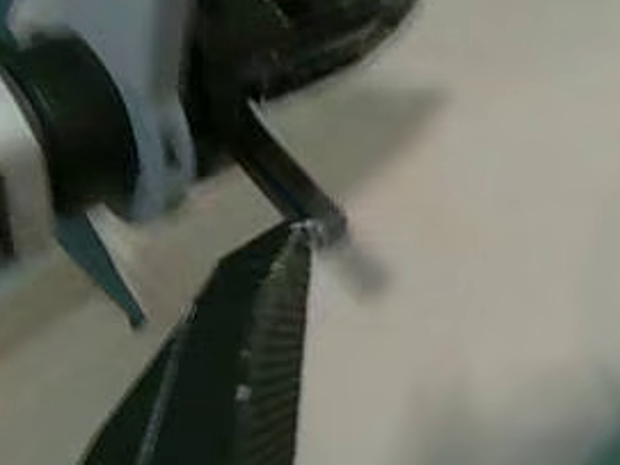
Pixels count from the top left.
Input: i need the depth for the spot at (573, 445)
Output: 26.0 cm or so.
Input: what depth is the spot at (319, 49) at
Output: Depth: 25.4 cm.
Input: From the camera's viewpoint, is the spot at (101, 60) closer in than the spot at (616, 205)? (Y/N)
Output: Y
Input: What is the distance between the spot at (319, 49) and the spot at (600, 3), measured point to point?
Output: I get 18.9 cm.
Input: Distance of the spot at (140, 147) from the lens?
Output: Depth: 23.4 cm.
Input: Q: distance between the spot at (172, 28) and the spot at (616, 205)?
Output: 17.8 cm or so.
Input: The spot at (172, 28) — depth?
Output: Looks like 20.0 cm.
